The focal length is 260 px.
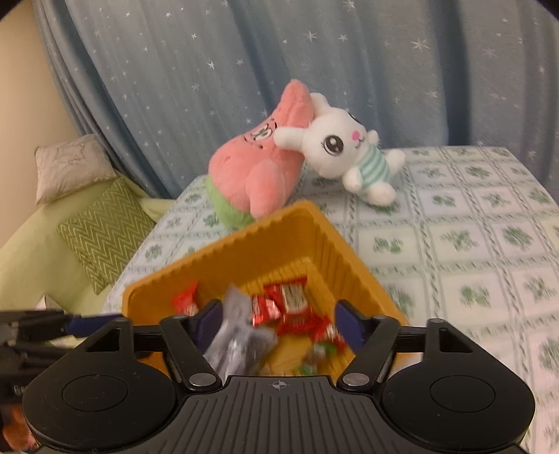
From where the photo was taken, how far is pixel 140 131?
0.986m

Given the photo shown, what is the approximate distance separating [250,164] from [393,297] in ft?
0.817

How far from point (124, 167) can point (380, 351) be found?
139.6 centimetres

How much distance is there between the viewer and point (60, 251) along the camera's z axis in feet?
2.854

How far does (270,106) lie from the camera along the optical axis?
0.702 m

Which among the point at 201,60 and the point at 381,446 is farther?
the point at 201,60

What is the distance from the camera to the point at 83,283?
97.7cm

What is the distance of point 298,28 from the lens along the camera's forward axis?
0.452 m

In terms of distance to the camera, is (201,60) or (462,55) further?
(201,60)

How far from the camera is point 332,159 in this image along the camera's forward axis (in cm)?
33.2

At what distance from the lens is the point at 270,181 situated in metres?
0.327

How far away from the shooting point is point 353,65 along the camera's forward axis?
1.605 feet

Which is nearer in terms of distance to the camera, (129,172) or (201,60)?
(201,60)

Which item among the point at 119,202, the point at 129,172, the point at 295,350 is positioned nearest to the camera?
the point at 295,350

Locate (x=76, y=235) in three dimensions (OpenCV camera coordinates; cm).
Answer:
(-85.6, -2.7, 86.6)

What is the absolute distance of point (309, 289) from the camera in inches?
11.80

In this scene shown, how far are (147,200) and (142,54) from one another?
668 millimetres

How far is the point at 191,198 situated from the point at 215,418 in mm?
587

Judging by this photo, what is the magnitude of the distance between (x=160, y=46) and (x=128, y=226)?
29.55 inches

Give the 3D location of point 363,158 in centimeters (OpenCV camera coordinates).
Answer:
(11.9, -11.7, 34.4)

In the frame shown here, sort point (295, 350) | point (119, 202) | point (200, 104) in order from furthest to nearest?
point (119, 202)
point (200, 104)
point (295, 350)

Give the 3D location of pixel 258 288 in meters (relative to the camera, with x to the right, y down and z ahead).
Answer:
(-0.025, 0.059, 0.324)

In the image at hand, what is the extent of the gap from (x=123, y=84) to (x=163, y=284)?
1023mm
